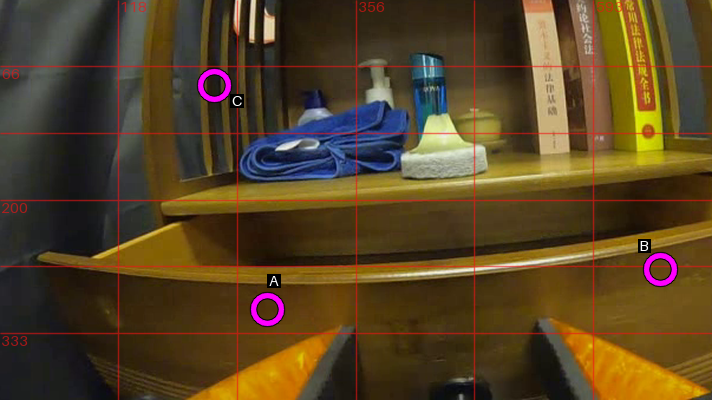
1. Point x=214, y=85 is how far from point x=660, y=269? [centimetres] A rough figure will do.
51 centimeters
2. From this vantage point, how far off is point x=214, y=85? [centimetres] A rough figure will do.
46 centimeters
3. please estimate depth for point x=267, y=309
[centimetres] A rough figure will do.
17 centimeters
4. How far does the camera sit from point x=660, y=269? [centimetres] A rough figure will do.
13 centimeters
